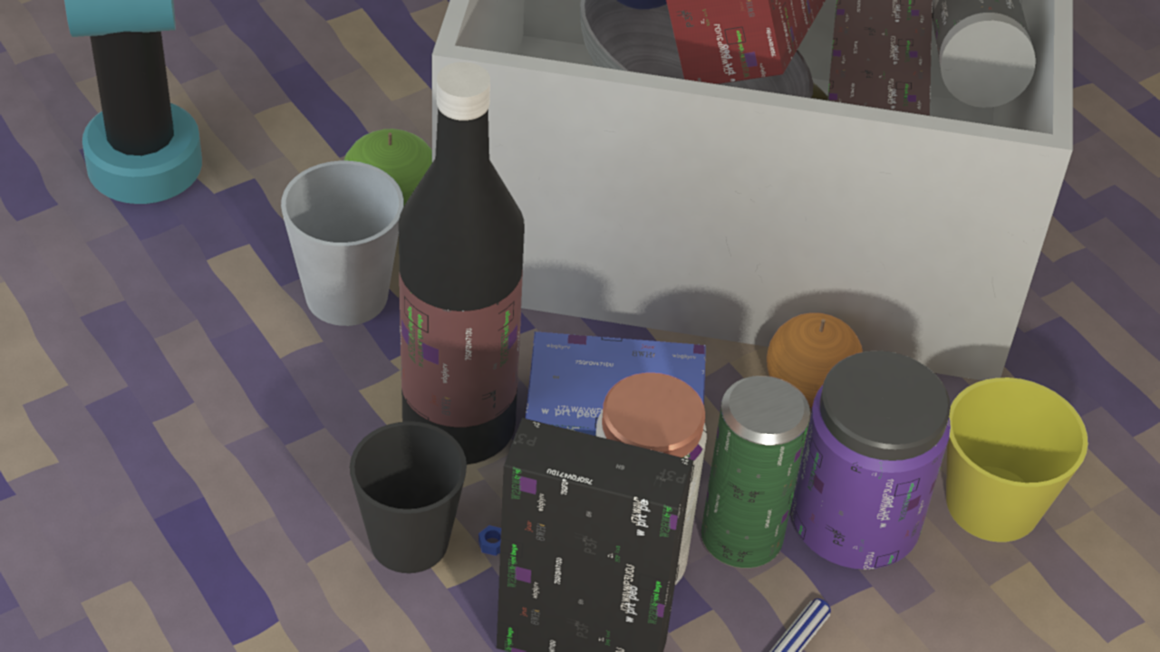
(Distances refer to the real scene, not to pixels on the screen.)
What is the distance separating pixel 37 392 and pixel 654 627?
1.516 ft

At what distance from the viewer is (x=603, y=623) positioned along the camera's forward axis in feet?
3.916

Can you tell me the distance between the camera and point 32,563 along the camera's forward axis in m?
1.269

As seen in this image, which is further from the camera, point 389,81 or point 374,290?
point 389,81

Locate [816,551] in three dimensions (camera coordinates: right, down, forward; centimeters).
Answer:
(15.0, 14.4, 129.8)

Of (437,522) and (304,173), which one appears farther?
(304,173)

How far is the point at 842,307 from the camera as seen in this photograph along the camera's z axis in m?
1.382

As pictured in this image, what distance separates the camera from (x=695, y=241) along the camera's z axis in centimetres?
135.9

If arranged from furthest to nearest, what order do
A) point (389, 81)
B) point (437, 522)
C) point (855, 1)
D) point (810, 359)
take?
point (389, 81), point (855, 1), point (810, 359), point (437, 522)

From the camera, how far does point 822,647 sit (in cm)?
125.8

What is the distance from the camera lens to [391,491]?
4.238 ft

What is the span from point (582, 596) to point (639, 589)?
3.9 centimetres

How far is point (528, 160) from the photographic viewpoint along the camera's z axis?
1.330 metres

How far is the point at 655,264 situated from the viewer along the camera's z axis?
1.382m

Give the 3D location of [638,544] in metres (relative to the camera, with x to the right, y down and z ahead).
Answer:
(0.032, 0.121, 1.129)

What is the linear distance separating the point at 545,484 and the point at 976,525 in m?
0.341

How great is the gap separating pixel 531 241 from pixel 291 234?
162mm
